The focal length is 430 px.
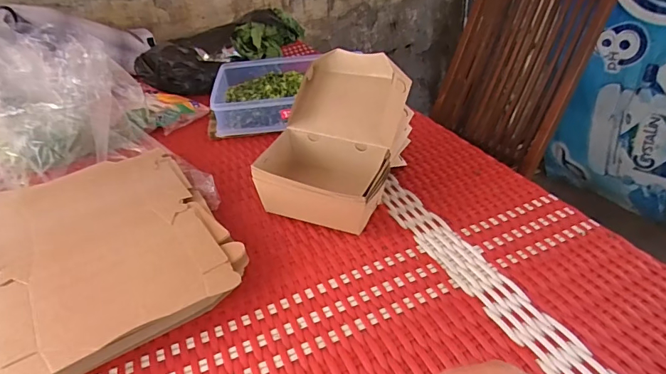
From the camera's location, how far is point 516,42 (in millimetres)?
1194

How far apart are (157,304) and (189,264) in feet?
0.173

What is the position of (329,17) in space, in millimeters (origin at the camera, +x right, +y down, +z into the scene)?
(-10, -552, 1388)

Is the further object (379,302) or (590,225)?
(590,225)

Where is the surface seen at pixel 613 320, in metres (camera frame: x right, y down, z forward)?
(0.243, 0.115, 0.369)

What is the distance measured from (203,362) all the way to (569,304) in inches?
12.99

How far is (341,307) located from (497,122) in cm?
100.3

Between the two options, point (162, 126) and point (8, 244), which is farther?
point (162, 126)

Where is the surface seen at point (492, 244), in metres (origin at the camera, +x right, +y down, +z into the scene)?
(0.171, 0.062, 0.457)

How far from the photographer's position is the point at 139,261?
0.432 m

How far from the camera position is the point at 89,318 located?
0.373 metres

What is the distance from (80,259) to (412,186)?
1.285ft

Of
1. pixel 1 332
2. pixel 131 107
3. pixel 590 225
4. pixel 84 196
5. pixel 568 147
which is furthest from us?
pixel 568 147

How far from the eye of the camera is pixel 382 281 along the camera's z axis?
0.427 metres

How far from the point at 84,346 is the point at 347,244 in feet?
0.861

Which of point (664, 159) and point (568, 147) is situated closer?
point (664, 159)

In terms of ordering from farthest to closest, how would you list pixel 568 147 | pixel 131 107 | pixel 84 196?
pixel 568 147 > pixel 131 107 > pixel 84 196

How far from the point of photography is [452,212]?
510 mm

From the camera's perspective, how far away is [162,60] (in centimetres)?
83.8

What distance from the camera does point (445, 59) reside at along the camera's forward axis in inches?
64.74

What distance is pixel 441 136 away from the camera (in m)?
0.659

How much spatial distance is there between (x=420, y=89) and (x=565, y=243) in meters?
1.335

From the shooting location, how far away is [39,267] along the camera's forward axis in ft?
1.421
